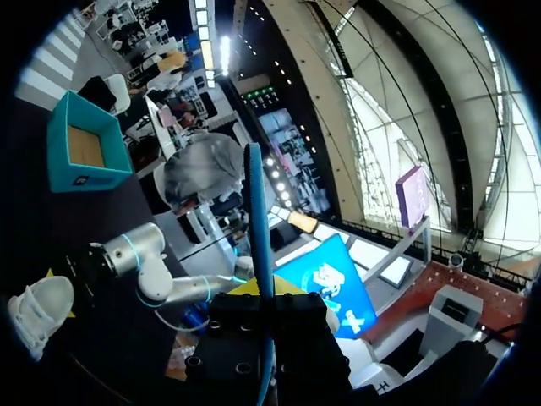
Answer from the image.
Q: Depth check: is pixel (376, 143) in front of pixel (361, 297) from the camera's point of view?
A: No.
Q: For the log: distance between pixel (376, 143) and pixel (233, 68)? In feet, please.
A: 17.6 feet.
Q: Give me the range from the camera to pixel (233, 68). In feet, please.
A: 15.7 feet.
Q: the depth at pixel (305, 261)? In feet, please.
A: 4.4 feet.
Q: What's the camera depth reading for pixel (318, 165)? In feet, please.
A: 19.7 feet.
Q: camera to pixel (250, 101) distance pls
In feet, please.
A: 18.0 feet.
